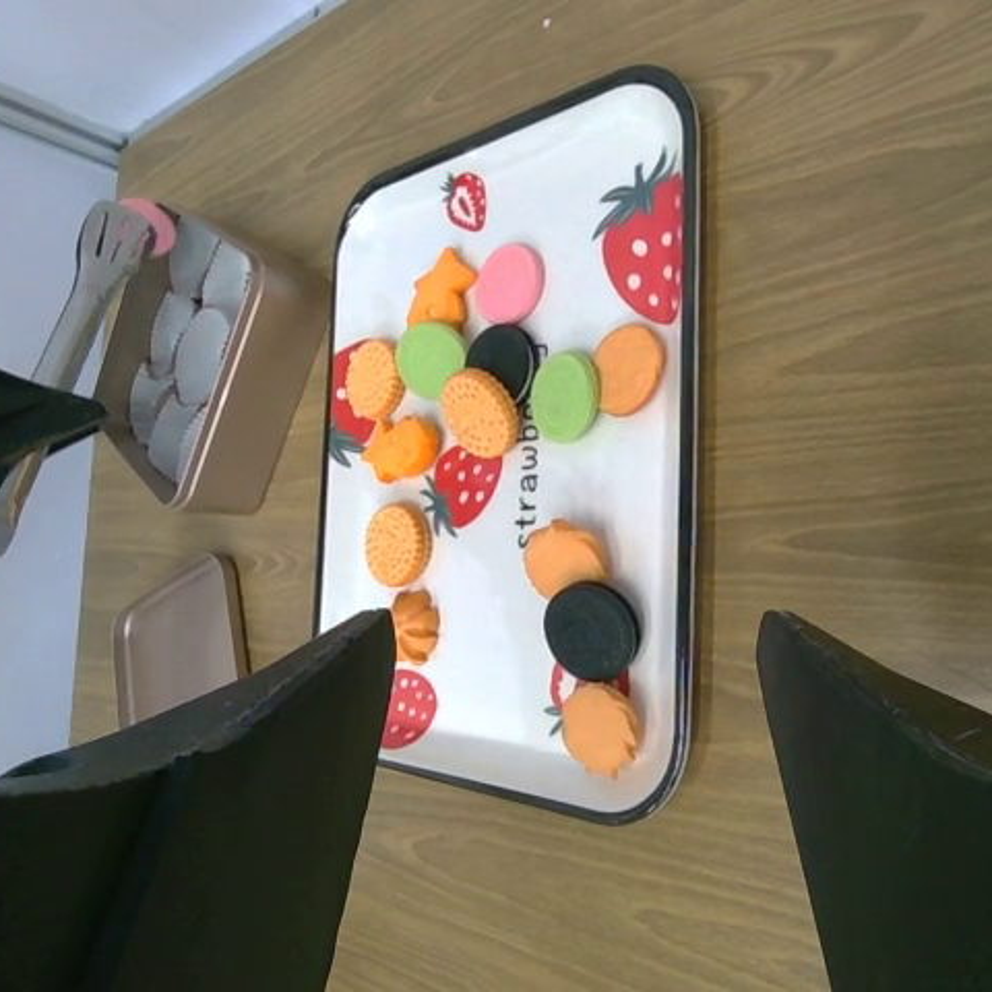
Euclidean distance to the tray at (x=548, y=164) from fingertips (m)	0.344
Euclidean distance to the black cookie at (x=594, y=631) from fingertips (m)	0.218
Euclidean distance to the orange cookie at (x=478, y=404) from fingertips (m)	0.275
